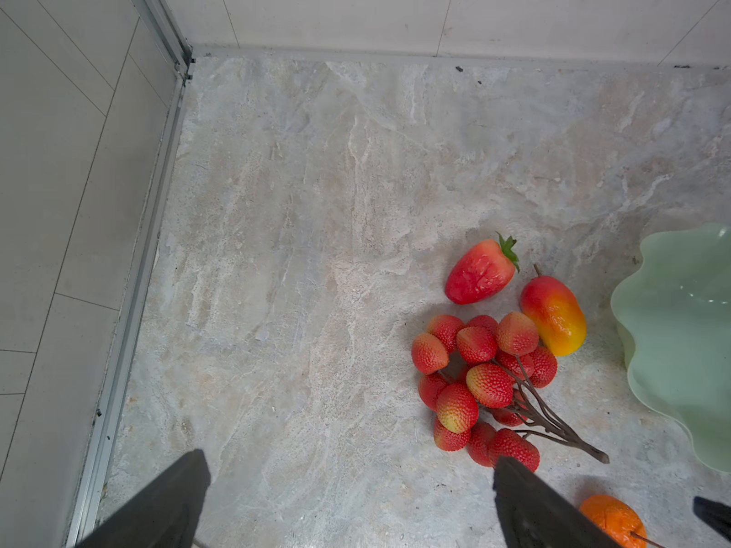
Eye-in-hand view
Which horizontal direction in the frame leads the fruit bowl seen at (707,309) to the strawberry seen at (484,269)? left
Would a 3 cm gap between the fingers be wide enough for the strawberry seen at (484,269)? no
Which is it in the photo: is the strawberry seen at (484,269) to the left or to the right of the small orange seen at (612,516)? left
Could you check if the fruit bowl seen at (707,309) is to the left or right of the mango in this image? right
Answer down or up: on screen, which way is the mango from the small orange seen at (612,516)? up
